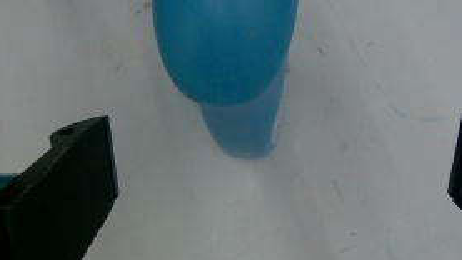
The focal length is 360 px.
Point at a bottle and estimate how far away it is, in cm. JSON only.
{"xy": [227, 24], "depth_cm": 11.5}
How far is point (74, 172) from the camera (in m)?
0.08
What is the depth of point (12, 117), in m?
0.29
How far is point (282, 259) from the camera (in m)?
0.25
